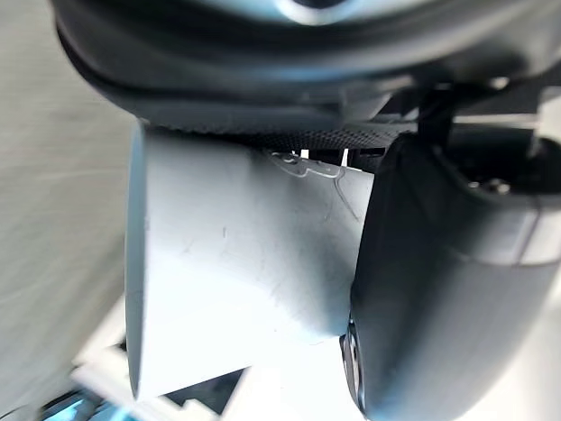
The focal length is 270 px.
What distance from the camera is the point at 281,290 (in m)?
0.069

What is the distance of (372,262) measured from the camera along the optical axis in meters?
0.061

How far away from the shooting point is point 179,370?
64mm

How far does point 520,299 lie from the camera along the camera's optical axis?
43mm

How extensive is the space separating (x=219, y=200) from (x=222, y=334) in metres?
0.032

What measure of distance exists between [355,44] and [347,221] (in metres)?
0.051

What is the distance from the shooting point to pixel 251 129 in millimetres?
65

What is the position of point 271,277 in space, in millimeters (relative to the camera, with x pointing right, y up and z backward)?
(-2, -17, -67)

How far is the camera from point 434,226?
0.141 ft

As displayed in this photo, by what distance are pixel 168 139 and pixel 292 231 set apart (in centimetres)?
3.7

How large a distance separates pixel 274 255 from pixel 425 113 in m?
0.045

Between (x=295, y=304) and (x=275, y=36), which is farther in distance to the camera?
(x=295, y=304)

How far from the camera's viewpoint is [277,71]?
0.046m

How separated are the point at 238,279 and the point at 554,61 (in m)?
0.069

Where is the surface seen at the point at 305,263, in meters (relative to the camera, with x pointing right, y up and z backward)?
(0.007, -0.014, -0.072)

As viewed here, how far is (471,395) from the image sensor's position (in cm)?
5.7

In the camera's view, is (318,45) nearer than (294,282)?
Yes

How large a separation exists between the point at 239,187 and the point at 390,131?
0.040 m

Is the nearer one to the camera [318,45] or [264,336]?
[318,45]

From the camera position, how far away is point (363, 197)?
0.289ft

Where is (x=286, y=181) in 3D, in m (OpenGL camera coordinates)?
(0.002, 0.008, -0.075)
